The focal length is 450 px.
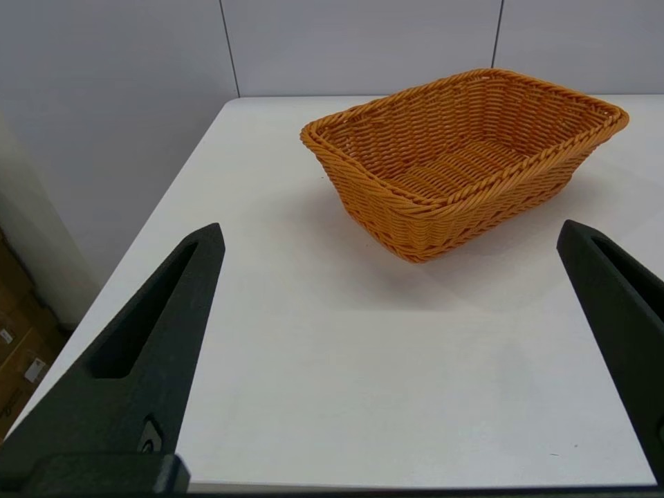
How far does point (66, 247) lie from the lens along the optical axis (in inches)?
40.18

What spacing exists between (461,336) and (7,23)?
29.28 inches

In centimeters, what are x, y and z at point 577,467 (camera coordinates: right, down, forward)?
(15.7, 14.0, 26.9)

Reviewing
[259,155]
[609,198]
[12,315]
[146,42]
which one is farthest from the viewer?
[12,315]

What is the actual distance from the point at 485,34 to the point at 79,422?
707 mm

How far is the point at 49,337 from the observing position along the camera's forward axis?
1175mm

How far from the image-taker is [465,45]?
0.65 metres

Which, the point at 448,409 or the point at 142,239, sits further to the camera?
the point at 142,239

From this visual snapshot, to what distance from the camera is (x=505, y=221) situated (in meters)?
0.46

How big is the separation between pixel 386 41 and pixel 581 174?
0.34 m

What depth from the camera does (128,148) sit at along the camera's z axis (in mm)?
783

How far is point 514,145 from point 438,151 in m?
0.10

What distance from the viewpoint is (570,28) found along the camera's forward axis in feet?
2.04

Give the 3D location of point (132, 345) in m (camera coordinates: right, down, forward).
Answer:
(-0.038, 0.019, 0.088)

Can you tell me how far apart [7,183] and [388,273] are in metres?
0.86

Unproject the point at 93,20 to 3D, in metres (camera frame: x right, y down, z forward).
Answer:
(-0.332, -0.320, 0.649)

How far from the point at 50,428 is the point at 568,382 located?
335 millimetres

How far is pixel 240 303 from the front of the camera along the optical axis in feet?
1.27

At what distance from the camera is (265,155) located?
573 millimetres

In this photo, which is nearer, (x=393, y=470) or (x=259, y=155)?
(x=393, y=470)

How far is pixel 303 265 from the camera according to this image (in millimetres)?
420

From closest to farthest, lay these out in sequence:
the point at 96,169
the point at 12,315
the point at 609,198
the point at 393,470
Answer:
the point at 393,470
the point at 609,198
the point at 96,169
the point at 12,315

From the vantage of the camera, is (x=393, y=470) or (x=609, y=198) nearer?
(x=393, y=470)
